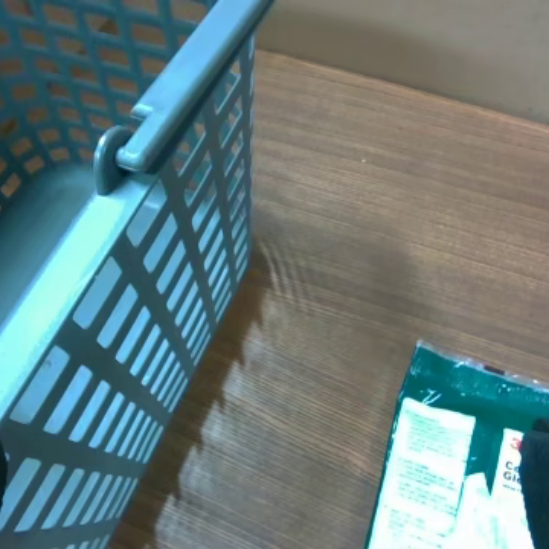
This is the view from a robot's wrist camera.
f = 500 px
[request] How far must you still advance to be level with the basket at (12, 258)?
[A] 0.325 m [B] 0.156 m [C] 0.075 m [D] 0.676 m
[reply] A
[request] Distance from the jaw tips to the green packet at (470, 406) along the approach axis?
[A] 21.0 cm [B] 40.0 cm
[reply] A
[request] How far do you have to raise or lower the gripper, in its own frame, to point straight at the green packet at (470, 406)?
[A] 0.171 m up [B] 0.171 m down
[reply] B
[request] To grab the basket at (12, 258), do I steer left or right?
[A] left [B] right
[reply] A
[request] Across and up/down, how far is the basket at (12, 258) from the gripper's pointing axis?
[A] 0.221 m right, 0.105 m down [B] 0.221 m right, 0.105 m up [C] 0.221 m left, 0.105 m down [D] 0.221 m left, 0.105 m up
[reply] C
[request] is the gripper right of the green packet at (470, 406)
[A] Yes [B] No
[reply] B
